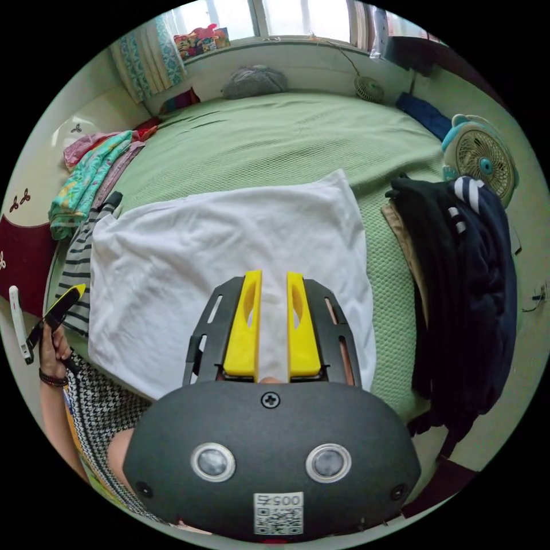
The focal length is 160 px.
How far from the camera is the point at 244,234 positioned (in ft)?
0.66

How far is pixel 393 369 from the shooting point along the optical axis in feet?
0.47

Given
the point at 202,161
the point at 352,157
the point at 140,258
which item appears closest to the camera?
the point at 140,258

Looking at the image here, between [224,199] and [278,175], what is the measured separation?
10.7 cm

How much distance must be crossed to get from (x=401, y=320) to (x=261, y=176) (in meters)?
0.32

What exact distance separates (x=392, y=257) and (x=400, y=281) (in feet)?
0.11

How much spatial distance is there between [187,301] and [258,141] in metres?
0.38

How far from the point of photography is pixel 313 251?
19.4cm

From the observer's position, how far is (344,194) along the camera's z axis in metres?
0.20

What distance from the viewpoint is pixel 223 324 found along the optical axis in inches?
3.01

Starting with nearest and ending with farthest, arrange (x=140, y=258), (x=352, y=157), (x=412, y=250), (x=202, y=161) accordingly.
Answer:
1. (x=412, y=250)
2. (x=140, y=258)
3. (x=352, y=157)
4. (x=202, y=161)

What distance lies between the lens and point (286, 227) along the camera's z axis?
0.20 m

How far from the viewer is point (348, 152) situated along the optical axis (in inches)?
10.40

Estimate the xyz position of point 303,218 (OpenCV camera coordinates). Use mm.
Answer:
(36, -78, 201)

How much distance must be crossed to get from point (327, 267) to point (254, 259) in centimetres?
9.0

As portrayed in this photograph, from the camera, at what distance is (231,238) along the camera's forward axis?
20.1 cm

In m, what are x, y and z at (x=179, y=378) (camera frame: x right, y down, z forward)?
(-0.130, 0.135, 0.164)

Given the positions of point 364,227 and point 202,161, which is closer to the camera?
point 364,227

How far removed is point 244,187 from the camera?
0.821ft

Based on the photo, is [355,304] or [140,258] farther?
[140,258]

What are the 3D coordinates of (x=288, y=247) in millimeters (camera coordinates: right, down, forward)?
(15, -38, 198)

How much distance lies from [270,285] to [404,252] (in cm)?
19.3

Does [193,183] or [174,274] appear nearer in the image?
[174,274]
